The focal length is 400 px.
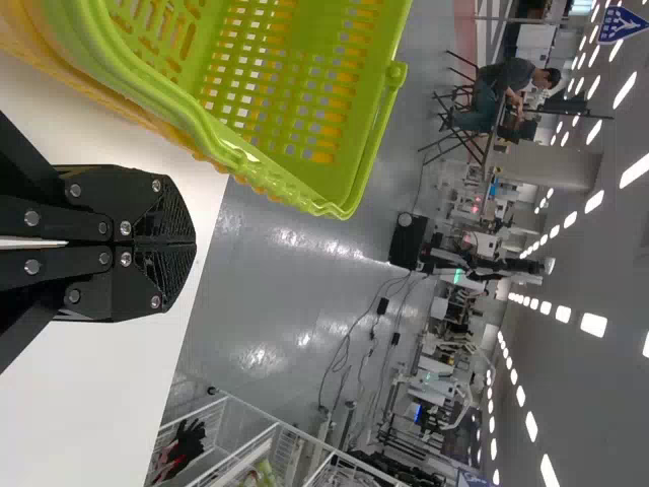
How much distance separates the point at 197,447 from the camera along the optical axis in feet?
5.216

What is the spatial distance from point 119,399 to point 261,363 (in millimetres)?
1938

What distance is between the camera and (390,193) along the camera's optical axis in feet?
12.717

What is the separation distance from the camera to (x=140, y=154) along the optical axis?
38.5 cm

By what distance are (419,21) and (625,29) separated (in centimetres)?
304.4

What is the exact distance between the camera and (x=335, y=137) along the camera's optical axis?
0.341 metres

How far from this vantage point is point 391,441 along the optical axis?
6853 mm

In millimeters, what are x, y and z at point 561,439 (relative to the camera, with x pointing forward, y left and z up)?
(5575, -3272, -2807)

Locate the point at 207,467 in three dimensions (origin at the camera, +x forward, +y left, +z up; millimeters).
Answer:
(1925, 590, -1101)

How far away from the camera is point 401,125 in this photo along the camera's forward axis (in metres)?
3.607

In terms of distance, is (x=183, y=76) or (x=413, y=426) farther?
(x=413, y=426)

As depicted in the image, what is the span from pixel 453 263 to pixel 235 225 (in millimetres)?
3049

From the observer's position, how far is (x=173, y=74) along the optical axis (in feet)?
1.197

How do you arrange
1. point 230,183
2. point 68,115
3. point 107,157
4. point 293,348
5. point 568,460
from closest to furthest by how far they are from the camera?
point 68,115 → point 107,157 → point 230,183 → point 293,348 → point 568,460

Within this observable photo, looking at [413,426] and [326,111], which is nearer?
[326,111]

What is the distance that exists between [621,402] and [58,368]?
540.5 centimetres

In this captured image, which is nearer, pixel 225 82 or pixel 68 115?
pixel 68 115

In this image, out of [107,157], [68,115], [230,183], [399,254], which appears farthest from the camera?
[399,254]

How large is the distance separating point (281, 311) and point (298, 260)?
1.063 feet

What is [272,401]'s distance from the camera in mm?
2563

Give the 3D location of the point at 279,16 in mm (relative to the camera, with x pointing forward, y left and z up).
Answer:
(368, 46, 209)

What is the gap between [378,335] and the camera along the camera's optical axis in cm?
490.6

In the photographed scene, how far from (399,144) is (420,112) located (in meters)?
0.645
